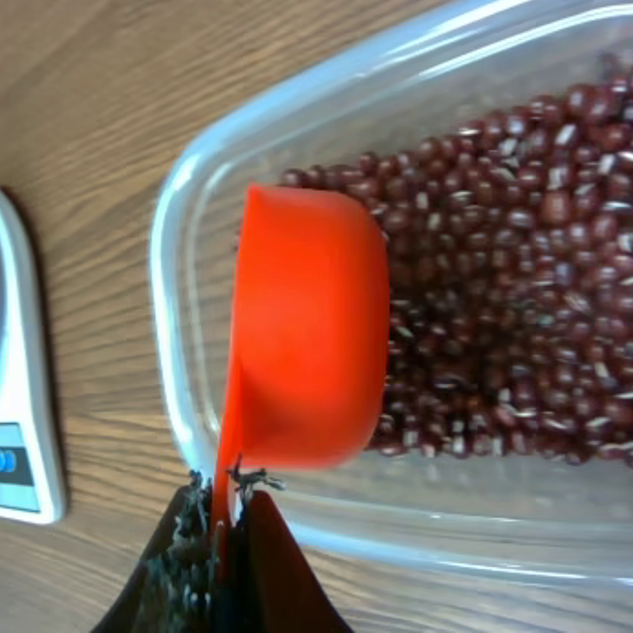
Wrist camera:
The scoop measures 3.0 cm across.
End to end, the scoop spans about 5.6 cm.
